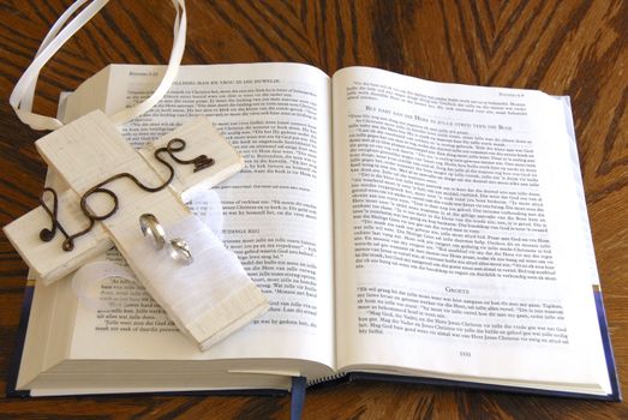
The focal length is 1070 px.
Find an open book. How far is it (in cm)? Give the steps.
Pixel: (358, 241)
Edges: (36, 289), (588, 227)
Size in the image = sqrt((588 - 36)^2 + (289 - 227)^2) = 555 px
True size: about 29.1 cm
Depth = focal length * true size / size in the image = 1070 * 29.1 / 555 = 56.1 cm
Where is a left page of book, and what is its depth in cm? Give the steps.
Pixel: (249, 213)
Edges: (234, 369), (239, 66)
Size in the image = sqrt((239 - 234)^2 + (369 - 66)^2) = 303 px
True size: about 15.9 cm
Depth = focal length * true size / size in the image = 1070 * 15.9 / 303 = 56.1 cm
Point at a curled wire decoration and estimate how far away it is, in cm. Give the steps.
Pixel: (112, 195)
Edges: (40, 233), (204, 155)
Size in the image = sqrt((204 - 40)^2 + (233 - 155)^2) = 182 px
True size: about 9.5 cm
Depth = focal length * true size / size in the image = 1070 * 9.5 / 182 = 55.9 cm
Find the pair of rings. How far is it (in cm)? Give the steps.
Pixel: (160, 239)
Edges: (139, 217), (191, 262)
Size in the image = sqrt((191 - 139)^2 + (262 - 217)^2) = 69 px
True size: about 3.3 cm
Depth = focal length * true size / size in the image = 1070 * 3.3 / 69 = 51.2 cm
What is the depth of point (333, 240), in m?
0.561
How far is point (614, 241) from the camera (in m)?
0.577
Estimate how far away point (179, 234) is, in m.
0.525
